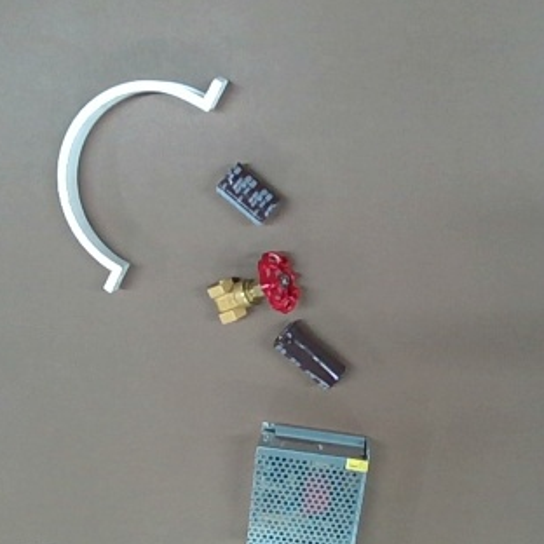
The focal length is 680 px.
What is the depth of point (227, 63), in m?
0.541
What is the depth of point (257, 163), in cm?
56.1
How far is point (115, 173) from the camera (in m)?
0.571
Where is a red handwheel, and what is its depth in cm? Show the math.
Position in the image: (278, 276)
Edge pixels: (278, 253), (278, 311)
Size in the image = 311 - 253 = 58 px
Real size ≈ 4.8 cm
Distance from the camera = focal length · real size / size in the image = 680 · 4.8 / 58 = 56.3 cm
